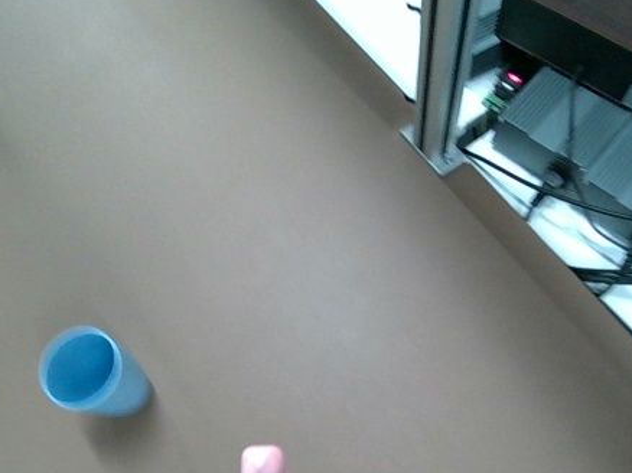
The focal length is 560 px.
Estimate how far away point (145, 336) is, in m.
0.64
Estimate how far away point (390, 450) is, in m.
0.57
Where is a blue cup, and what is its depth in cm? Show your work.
Pixel: (87, 374)
Edges: (41, 361), (148, 379)
Size in pixels = √((148 − 41)² + (379 − 361)²) = 109 px
Real size ≈ 11.0 cm
Depth = focal length × real size ÷ size in pixels = 560 × 11.0 ÷ 109 = 56.5 cm
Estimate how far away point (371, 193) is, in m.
0.67
